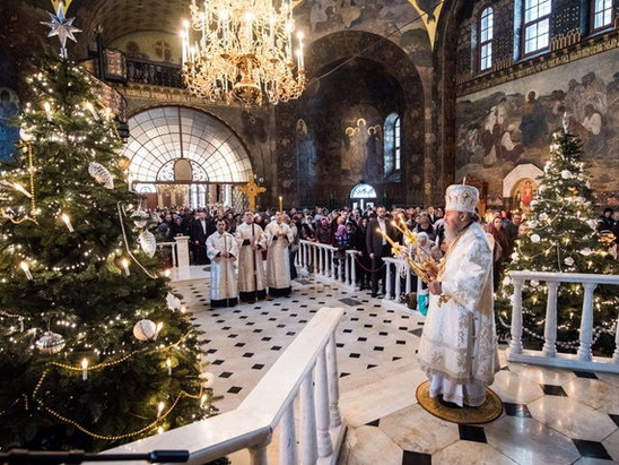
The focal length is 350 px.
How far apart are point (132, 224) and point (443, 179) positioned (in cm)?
1697

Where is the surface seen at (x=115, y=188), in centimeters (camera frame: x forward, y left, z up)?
(219, 125, 28)

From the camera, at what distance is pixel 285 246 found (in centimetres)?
814

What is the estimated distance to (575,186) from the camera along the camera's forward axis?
5.12 meters

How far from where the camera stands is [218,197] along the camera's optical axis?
20.0 meters

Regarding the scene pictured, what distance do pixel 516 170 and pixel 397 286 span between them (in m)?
11.1

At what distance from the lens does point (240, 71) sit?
22.0 feet

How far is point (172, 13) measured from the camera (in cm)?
1801

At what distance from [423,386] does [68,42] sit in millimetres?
14793

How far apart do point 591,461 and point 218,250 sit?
609 centimetres

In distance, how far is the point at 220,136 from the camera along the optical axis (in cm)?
1857

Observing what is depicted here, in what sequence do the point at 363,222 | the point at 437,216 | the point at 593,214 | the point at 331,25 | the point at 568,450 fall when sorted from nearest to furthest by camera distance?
the point at 568,450 → the point at 593,214 → the point at 363,222 → the point at 437,216 → the point at 331,25

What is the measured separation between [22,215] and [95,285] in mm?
596

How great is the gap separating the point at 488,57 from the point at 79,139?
60.3 ft

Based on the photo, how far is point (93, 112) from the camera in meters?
2.28

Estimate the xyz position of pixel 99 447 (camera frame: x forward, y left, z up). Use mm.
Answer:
(1876, 1159, -1185)

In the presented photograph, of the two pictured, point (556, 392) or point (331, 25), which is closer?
point (556, 392)

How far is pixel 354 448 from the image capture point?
259 cm

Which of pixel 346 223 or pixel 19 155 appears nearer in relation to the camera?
pixel 19 155

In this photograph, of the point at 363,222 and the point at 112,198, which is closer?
the point at 112,198

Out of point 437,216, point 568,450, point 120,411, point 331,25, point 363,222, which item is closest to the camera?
point 120,411

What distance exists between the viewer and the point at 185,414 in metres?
2.12

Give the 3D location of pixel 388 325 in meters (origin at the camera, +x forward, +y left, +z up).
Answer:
(6.01, -1.33, -1.58)
